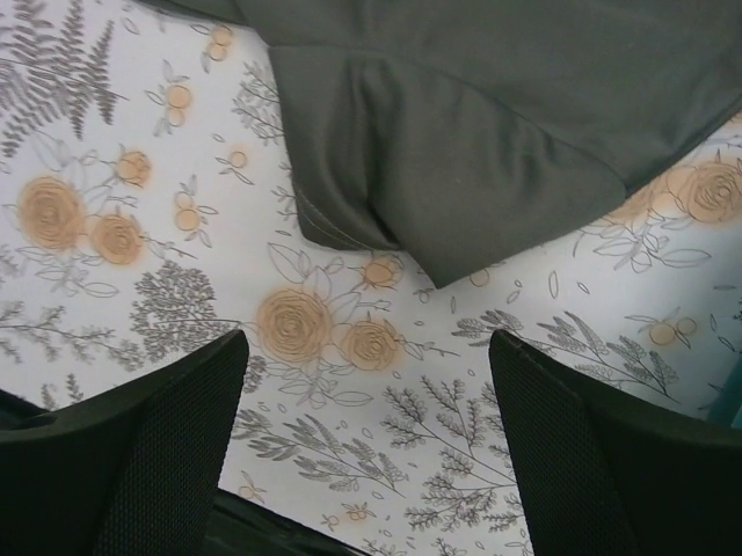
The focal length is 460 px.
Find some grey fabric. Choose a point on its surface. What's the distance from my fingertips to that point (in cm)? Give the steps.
Where the fingertips would meet: pixel (367, 341), depth ≈ 14.9 cm
Grey fabric: pixel (462, 132), depth ≈ 20.7 cm
Ahead = object depth - fingertip depth = 20.7 - 14.9 = 5.8 cm
Right of the fingertips ≈ 4.3 cm
Down from the fingertips ≈ -8.8 cm
Straight-line distance = sqrt(ahead^2 + right^2 + down^2) = sqrt(5.8^2 + 4.3^2 + (-8.8)^2) = 11.4 cm
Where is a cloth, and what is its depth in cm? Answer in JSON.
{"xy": [151, 236], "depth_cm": 23.9}
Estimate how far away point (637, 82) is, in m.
0.194
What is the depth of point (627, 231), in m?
0.206
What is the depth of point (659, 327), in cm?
21.1
